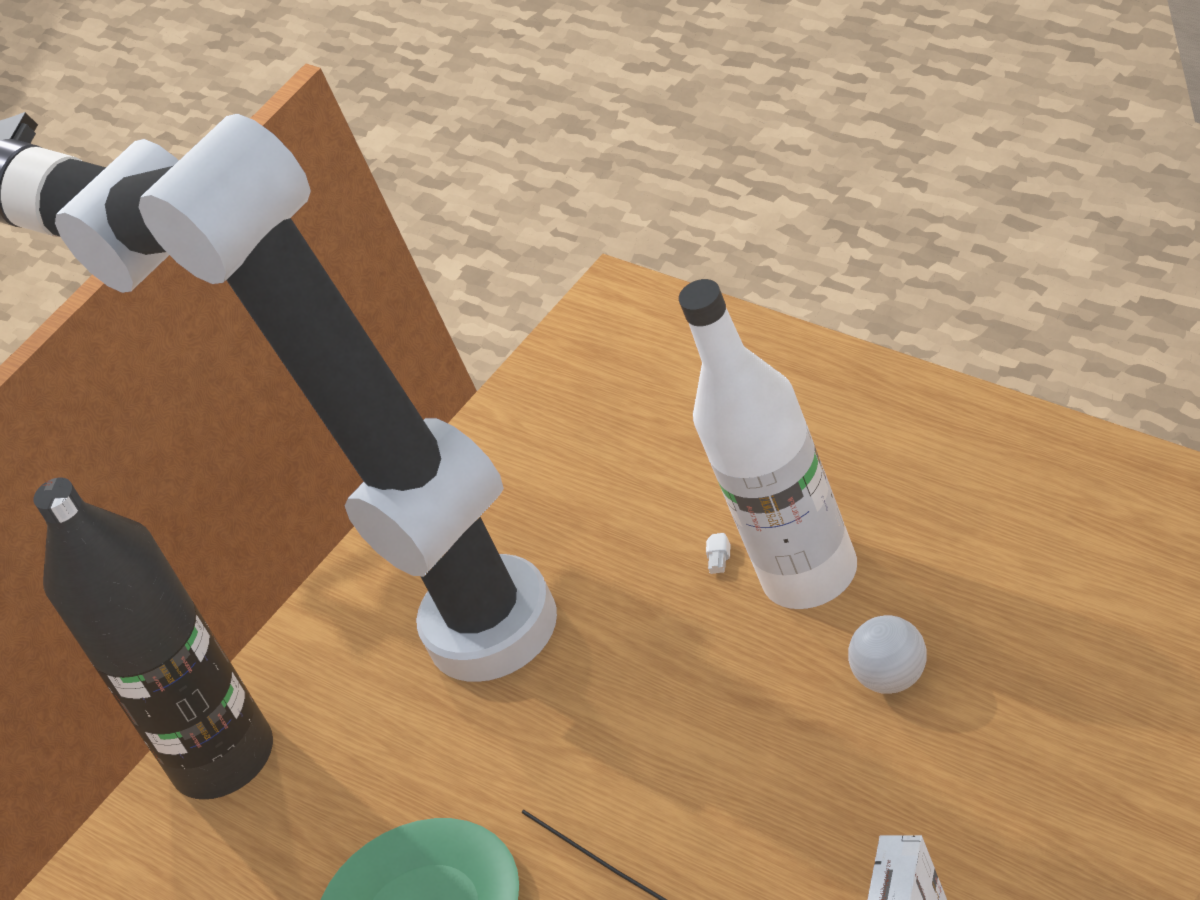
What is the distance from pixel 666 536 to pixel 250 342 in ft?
1.889

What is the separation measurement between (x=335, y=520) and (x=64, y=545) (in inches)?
30.88

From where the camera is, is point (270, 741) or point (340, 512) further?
point (340, 512)

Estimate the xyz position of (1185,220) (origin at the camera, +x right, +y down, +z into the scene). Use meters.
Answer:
(0.661, -0.259, 3.426)

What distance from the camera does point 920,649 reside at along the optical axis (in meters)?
2.188

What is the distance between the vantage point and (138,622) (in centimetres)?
221.6

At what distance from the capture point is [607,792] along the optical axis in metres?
2.235

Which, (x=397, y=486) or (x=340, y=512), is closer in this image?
(x=397, y=486)

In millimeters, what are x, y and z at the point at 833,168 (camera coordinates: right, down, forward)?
(283, -341, 3675)

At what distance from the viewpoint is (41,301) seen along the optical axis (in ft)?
13.070

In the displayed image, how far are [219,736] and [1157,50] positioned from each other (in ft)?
5.838

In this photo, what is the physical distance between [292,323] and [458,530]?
0.716ft

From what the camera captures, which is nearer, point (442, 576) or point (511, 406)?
point (442, 576)

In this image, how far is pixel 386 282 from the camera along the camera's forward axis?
2.913 metres

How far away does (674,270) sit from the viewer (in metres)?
3.637

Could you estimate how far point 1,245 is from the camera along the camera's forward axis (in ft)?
13.441

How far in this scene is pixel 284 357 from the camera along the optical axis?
217.0 centimetres
